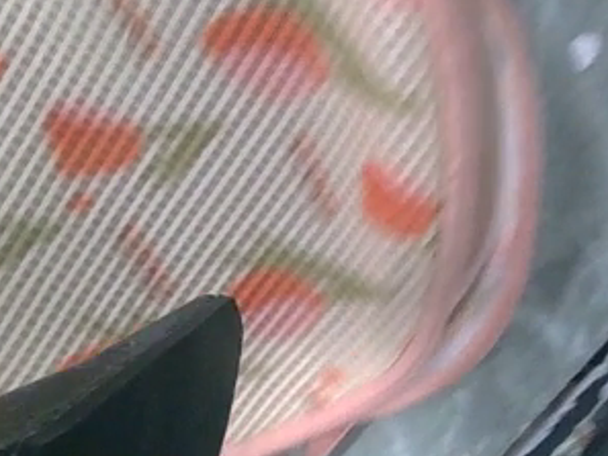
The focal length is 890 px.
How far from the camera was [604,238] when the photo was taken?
281 mm

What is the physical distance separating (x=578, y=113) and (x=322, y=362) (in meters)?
0.122

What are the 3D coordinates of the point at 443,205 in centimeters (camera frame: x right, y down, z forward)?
(3.2, -0.5, 20.1)

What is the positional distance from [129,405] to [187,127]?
0.112 m

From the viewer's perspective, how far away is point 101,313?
23.1cm

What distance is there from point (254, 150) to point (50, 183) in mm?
48

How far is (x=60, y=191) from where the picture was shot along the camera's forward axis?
0.220 metres

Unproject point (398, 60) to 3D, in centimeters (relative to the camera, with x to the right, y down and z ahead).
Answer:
(2.0, -3.5, 18.6)

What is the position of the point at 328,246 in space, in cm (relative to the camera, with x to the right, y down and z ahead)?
(0.7, 0.4, 21.7)

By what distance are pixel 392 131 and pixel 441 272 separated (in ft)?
0.123

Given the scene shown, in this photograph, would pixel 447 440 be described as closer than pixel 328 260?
No

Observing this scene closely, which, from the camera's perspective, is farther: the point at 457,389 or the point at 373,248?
the point at 457,389

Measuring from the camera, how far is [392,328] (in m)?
0.220

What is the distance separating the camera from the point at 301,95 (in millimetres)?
203

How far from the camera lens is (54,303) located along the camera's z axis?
230 millimetres

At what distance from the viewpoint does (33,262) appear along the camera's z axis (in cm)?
22.6

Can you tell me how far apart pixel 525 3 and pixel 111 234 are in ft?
0.487

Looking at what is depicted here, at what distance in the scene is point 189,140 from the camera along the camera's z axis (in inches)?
8.38

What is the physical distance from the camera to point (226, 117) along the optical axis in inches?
8.24

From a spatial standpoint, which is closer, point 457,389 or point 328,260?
point 328,260
